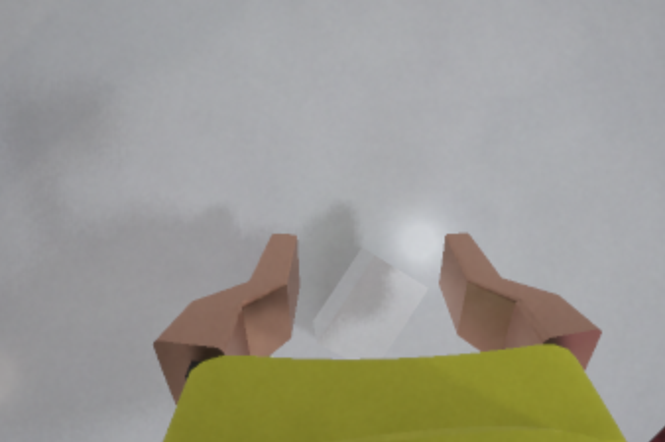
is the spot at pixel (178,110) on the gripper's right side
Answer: No
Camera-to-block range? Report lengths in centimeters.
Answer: 16.9 cm
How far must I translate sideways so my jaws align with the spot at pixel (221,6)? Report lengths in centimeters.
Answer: 7.9 cm left
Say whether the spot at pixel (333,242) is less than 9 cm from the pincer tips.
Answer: Yes
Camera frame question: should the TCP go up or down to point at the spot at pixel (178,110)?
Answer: Up
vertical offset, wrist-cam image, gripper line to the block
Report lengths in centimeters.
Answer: 3.9 cm down
